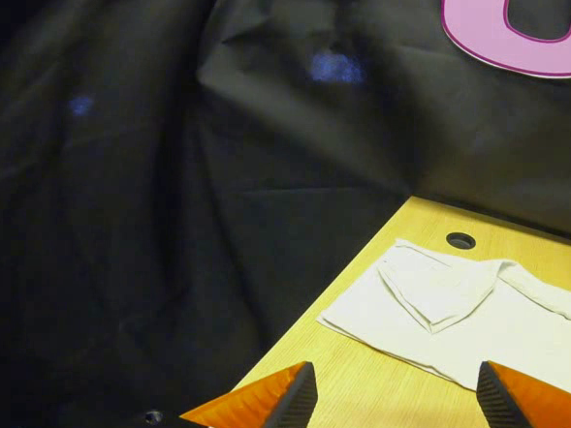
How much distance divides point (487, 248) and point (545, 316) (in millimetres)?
42

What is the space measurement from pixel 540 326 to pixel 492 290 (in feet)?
0.07

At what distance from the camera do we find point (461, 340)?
6.6cm

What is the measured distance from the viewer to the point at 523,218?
0.338ft

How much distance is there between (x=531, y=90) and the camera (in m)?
0.07

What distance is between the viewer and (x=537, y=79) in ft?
0.23

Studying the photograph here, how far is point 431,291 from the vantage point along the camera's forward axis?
0.08m

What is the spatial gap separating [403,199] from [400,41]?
0.280 feet

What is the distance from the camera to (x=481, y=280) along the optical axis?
0.08 m

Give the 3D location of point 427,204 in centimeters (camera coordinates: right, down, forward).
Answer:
(6.6, -0.6, 13.5)

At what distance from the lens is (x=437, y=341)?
0.222 ft

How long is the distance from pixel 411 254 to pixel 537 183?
0.06 metres

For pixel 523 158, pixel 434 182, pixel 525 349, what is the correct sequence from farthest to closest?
pixel 434 182 → pixel 523 158 → pixel 525 349

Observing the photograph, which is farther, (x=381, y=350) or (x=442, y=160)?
(x=442, y=160)

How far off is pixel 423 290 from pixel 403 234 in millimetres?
39

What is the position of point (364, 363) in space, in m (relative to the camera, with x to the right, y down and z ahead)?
(0.018, 0.043, 0.068)

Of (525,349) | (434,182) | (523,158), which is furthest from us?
(434,182)

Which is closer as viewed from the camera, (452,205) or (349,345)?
(349,345)

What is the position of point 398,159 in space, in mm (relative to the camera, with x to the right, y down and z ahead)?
(49, -29, 131)

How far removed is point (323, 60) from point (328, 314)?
111 millimetres

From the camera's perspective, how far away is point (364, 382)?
0.209ft

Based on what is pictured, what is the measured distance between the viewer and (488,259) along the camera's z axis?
96 millimetres
